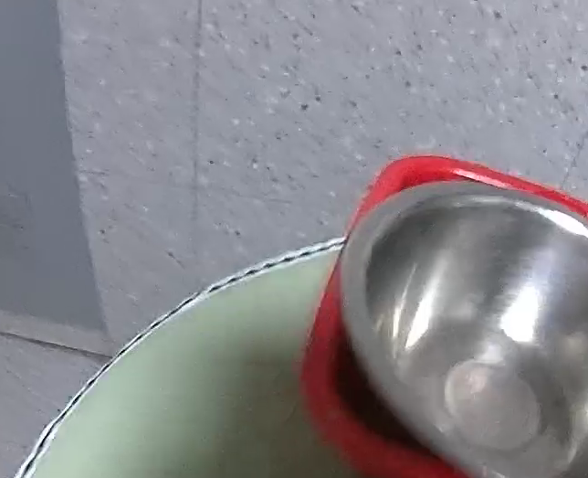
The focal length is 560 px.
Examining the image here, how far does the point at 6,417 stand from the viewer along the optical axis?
4.243ft

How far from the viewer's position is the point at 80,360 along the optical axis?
1446 millimetres

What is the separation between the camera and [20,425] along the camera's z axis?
1.282 m

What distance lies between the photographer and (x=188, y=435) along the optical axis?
290 millimetres

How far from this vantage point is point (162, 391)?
30.4cm

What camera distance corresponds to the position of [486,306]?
0.352 meters

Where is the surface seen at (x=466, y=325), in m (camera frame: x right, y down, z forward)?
(0.109, 0.053, 0.351)

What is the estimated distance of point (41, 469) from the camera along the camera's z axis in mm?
257

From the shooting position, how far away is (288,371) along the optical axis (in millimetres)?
328

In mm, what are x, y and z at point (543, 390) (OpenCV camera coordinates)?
(158, 92, 330)
